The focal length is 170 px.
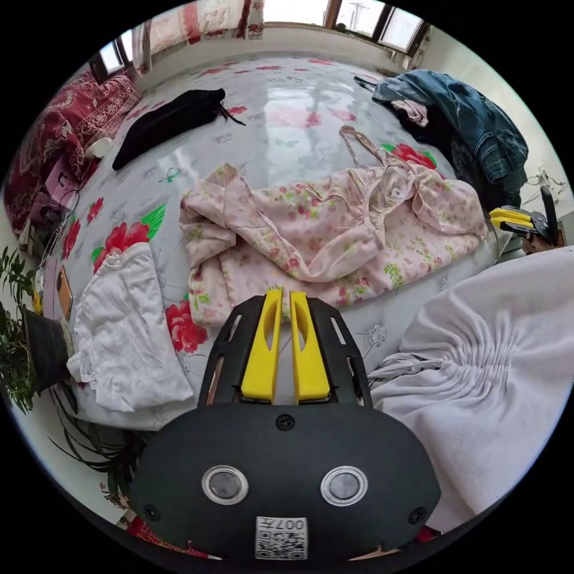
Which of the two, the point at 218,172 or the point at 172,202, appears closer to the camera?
the point at 218,172

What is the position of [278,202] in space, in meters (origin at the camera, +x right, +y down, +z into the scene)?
(-0.016, -0.147, 0.253)

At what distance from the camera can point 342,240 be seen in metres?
0.232

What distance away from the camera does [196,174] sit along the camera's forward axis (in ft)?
0.877

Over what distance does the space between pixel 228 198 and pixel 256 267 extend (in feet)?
0.365

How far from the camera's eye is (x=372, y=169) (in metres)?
0.278

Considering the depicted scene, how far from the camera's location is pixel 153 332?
0.195 m

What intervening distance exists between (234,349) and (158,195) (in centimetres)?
38.6

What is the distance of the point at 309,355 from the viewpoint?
0.076 meters

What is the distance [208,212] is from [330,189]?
0.682 feet

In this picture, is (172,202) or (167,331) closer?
(167,331)

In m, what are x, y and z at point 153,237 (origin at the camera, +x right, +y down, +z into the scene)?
(-0.253, -0.102, 0.245)

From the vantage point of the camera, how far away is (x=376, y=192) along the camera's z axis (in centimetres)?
26.6

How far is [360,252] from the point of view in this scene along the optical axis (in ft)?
0.733

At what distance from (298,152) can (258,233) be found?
225 mm

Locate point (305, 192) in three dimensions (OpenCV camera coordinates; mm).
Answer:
(30, -172, 260)

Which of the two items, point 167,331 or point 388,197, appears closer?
point 167,331

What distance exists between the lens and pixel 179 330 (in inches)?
9.07

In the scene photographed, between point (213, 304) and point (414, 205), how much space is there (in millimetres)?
436

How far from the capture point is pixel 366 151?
28.7cm

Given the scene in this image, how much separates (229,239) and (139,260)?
0.167 meters
